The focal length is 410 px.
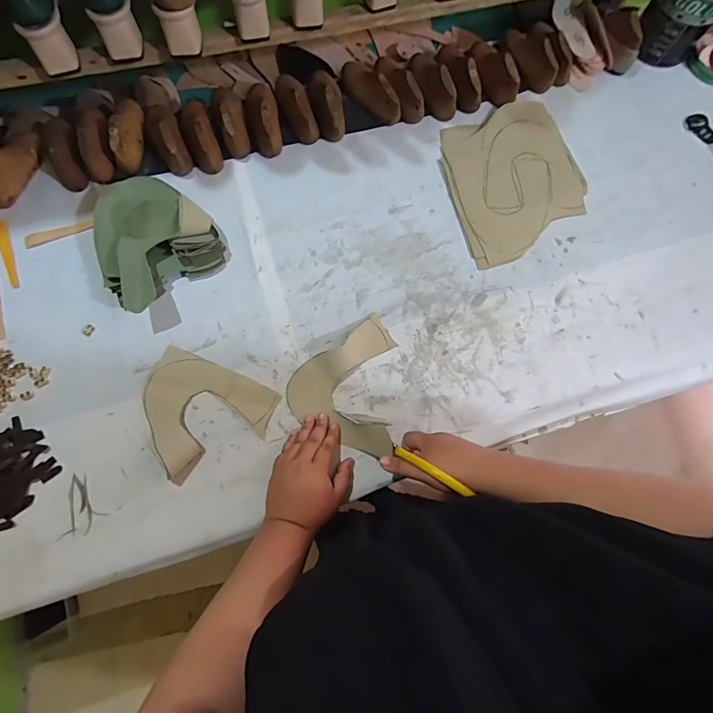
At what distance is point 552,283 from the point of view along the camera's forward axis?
2.140 feet

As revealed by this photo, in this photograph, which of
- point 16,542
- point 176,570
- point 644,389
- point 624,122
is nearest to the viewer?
point 16,542

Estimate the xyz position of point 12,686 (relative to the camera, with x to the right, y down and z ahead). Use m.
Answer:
(-1.010, 0.965, 1.205)

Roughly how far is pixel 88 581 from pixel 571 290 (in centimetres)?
78.1

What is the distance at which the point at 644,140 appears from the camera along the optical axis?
2.359ft

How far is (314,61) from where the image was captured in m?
0.878

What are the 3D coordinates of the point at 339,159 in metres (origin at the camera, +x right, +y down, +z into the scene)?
(-0.030, -0.334, 0.690)

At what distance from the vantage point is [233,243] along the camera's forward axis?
0.640 metres

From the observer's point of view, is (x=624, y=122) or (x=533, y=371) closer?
(x=533, y=371)

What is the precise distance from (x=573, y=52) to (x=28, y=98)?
41.69 inches

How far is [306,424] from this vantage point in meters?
0.579

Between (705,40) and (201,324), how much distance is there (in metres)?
1.006

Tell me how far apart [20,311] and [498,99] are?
2.785ft

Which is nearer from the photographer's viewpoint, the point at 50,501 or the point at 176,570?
the point at 50,501

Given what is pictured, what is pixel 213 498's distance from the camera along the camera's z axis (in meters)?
0.555

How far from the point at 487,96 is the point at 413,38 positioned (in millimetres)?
338

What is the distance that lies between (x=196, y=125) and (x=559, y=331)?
0.633 metres

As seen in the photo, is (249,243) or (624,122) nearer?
(249,243)

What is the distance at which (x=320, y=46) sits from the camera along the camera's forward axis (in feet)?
2.896

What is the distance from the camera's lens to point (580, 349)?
24.80 inches

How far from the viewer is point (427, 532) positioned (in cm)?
30.8

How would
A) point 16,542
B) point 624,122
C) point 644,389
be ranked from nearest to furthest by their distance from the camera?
point 16,542, point 644,389, point 624,122

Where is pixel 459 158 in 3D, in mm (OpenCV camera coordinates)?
(170, -328, 684)
